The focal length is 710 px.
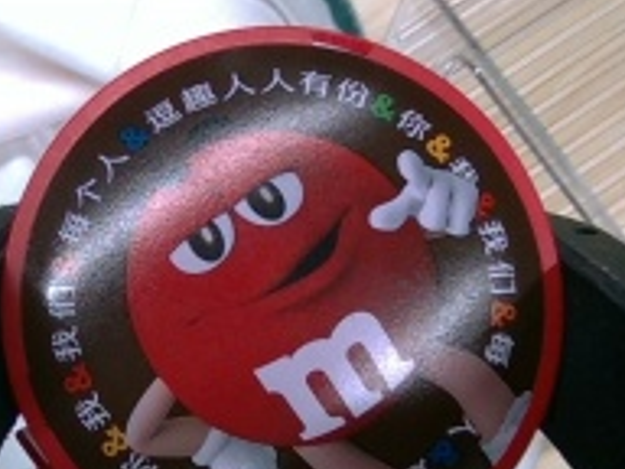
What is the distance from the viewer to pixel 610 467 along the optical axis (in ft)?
0.280

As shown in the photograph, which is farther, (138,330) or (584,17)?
(584,17)

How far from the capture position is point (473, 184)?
8.7 centimetres

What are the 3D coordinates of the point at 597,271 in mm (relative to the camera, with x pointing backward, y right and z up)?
(-89, 33, -5)

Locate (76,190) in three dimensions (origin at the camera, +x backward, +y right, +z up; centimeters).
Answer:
(-8.1, -2.8, 0.5)

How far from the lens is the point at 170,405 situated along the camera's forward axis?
0.081 meters

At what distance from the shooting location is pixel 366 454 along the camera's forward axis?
0.274 feet

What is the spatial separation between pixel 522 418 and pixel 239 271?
0.038m

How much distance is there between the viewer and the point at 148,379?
0.265 ft

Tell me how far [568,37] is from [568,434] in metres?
0.263

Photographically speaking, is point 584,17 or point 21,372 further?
point 584,17

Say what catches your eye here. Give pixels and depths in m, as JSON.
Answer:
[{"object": "round red-rimmed tin", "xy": [284, 301], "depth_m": 0.083}]

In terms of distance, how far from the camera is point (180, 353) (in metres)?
0.081

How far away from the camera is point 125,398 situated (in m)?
0.080

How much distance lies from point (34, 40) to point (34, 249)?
0.207 meters

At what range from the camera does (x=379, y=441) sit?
0.275 feet

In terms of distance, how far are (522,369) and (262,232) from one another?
0.035 metres
